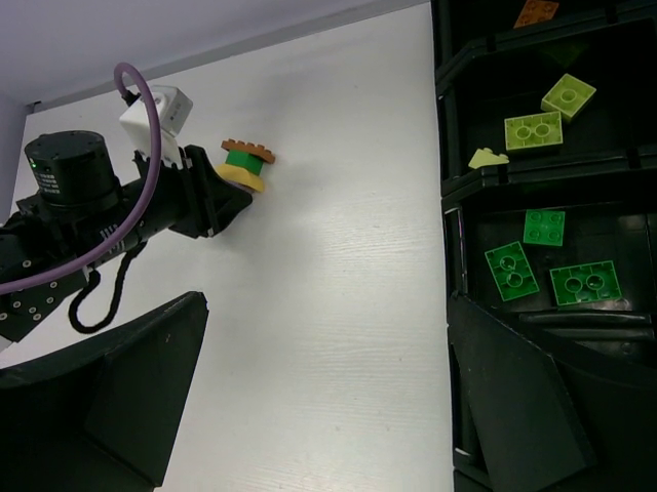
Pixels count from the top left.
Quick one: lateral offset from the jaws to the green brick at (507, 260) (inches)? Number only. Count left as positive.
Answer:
-6.4
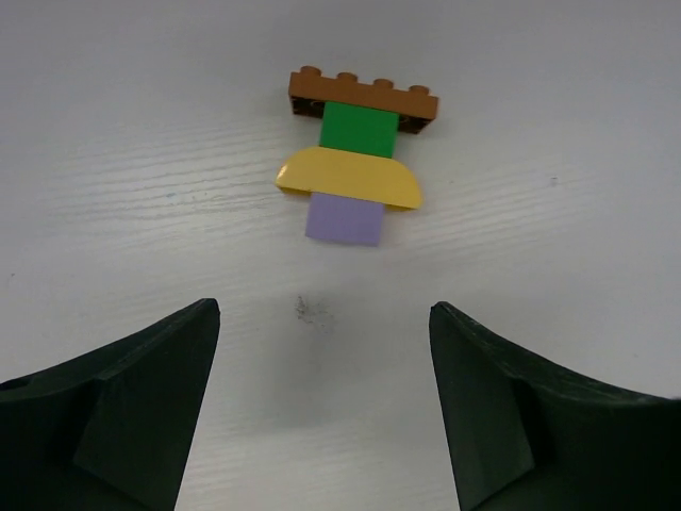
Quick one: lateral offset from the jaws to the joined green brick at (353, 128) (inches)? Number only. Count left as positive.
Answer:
-0.5
